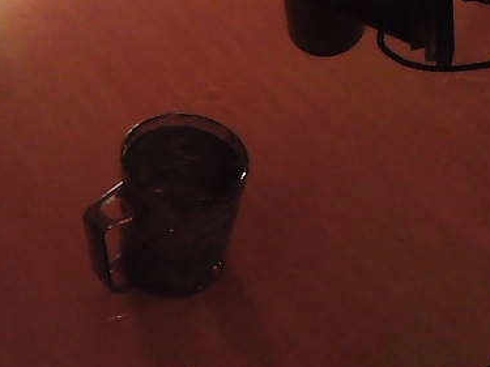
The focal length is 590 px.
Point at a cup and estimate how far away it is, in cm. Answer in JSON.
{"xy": [183, 161], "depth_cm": 38.6}
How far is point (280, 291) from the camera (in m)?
0.42
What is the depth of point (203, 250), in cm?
37.2
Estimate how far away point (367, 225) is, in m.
0.48
